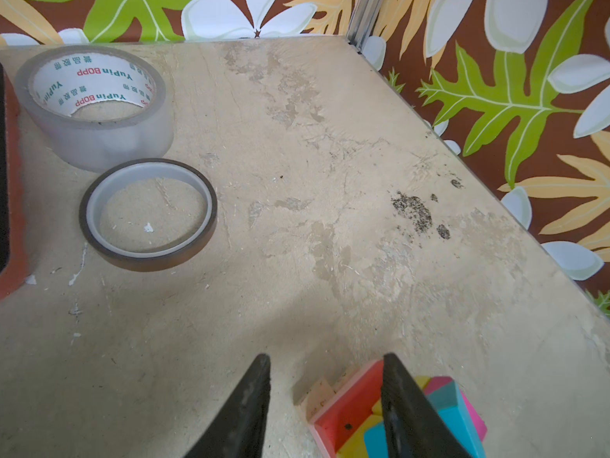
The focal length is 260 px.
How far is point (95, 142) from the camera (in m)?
0.200
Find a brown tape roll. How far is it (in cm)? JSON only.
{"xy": [142, 169], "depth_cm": 22.4}
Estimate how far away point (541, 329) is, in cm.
29.7
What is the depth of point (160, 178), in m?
0.235
